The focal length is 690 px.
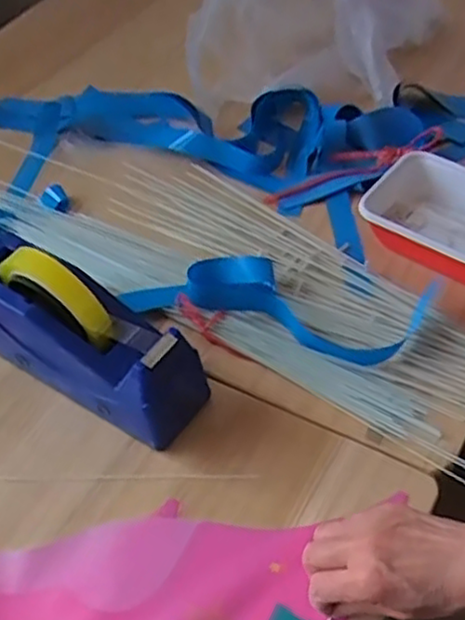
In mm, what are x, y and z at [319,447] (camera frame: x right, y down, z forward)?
(73, 115, 566)

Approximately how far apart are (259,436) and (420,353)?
0.162m

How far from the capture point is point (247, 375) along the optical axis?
23.91 inches

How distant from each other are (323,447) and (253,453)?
0.058 meters

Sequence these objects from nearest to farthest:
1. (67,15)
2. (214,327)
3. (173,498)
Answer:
(173,498) < (214,327) < (67,15)

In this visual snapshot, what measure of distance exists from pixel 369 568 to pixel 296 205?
0.432m

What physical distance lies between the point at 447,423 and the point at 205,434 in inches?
7.97

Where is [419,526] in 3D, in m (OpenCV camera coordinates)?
(0.120, 0.139, 0.425)

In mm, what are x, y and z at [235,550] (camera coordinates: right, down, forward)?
(2, 181, 506)

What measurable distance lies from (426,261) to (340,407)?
0.185 m

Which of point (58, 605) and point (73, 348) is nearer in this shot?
point (58, 605)

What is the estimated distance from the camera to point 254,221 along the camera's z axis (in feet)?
2.413

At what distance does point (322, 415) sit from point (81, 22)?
1073mm

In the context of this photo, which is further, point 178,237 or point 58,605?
point 178,237

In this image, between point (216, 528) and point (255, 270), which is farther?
point (255, 270)

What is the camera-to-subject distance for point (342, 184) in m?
0.748

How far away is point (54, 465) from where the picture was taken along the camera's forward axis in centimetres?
57.0

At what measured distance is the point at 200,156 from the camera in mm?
787

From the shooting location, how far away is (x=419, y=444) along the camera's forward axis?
1.789 ft

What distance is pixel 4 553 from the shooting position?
52.0 cm

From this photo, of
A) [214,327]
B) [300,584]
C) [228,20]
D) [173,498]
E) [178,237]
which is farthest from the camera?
[228,20]

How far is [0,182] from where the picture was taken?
32.17 inches

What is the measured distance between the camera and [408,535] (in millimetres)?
420
